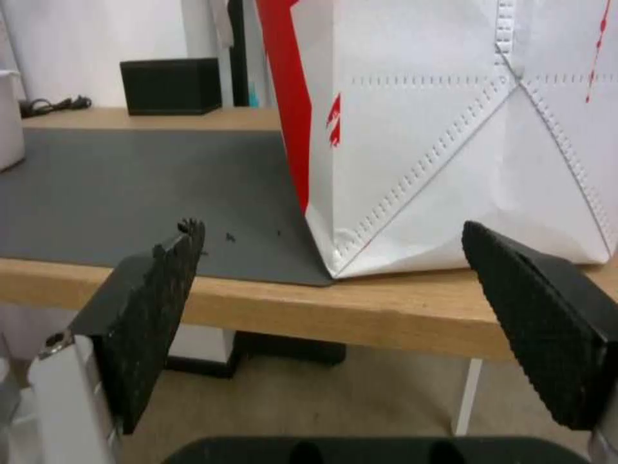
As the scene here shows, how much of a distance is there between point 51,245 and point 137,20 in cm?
75.8

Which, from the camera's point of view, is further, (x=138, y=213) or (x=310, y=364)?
(x=310, y=364)

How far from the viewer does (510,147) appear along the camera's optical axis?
18.7 centimetres

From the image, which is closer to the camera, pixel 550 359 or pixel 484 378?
pixel 550 359

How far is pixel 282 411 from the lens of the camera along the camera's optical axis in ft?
3.502

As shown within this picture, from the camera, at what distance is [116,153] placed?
499mm

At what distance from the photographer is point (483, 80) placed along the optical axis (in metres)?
0.176

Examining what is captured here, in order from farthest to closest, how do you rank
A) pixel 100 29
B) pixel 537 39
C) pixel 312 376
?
1. pixel 312 376
2. pixel 100 29
3. pixel 537 39

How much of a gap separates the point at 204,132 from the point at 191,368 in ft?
2.706

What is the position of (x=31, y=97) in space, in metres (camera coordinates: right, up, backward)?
(-0.861, 0.312, -0.961)

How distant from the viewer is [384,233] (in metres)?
0.197

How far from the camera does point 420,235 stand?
0.198m

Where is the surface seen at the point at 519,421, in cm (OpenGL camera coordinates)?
(71.4, -48.4, -105.9)

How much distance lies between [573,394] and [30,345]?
174.4 centimetres

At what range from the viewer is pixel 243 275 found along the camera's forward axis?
21.5 centimetres

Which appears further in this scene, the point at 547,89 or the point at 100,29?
the point at 100,29

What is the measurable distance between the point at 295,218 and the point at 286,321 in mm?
107

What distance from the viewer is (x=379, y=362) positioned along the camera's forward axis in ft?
4.046

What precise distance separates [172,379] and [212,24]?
0.941 metres

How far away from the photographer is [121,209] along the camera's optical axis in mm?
321

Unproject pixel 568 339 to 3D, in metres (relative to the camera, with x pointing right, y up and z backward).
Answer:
(0.062, -0.019, -0.075)

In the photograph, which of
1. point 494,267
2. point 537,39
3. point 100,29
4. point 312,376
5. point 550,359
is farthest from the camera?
point 312,376

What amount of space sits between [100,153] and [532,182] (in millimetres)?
571
